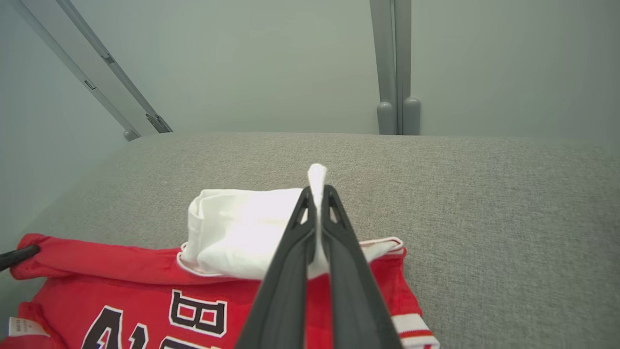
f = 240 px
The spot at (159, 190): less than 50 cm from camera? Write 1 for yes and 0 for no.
1
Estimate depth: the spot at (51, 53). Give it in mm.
718 mm or so.
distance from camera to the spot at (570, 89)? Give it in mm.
The depth is 410 mm.
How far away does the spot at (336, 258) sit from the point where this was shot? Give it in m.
0.070 m.
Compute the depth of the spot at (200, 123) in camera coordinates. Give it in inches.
36.8 in from the camera.
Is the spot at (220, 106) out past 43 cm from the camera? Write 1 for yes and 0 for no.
1
